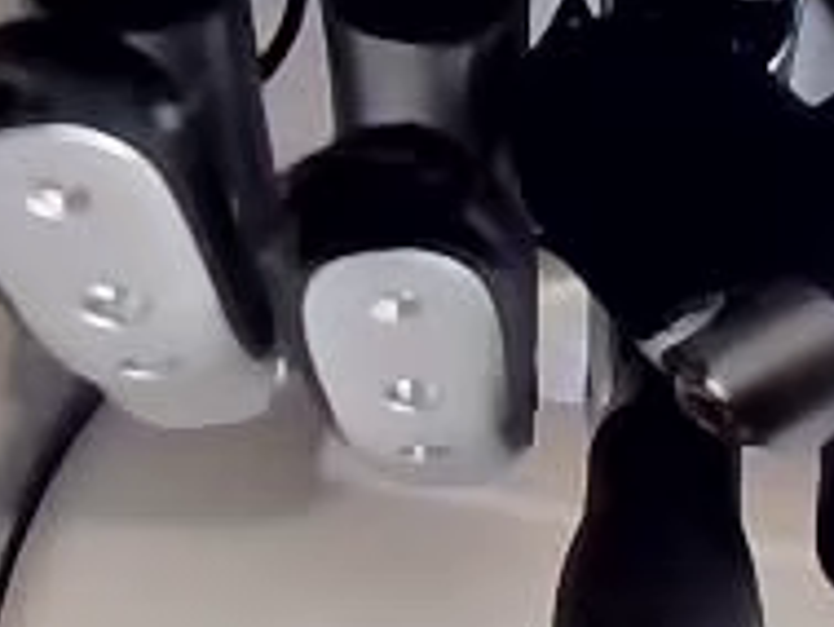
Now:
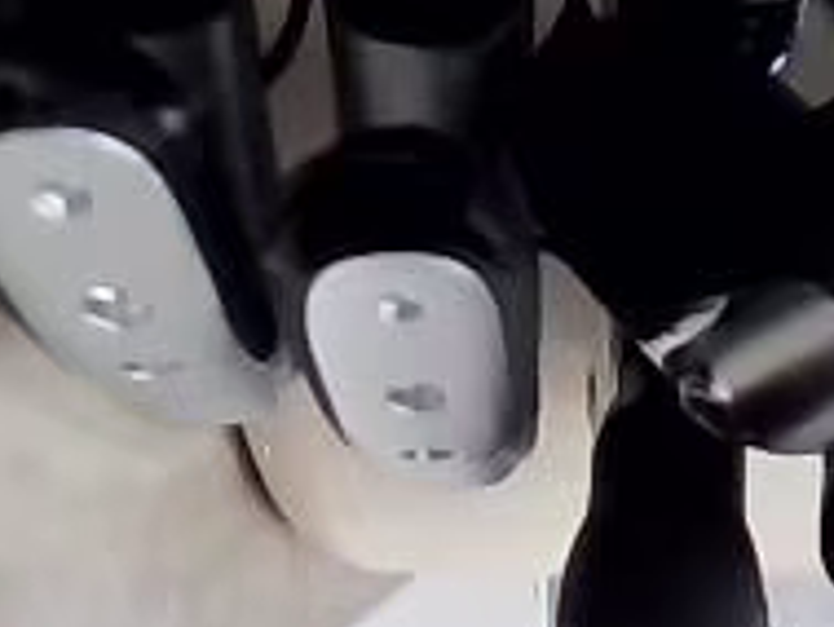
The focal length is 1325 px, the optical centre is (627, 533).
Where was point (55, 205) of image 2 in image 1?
on the gripper
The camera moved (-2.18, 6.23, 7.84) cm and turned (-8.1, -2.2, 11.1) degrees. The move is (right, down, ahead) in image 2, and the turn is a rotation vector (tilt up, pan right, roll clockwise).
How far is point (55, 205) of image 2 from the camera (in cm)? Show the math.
In image 1: it moves with the camera, so can't triangulate
Depth by eye ≈ 9.5 cm
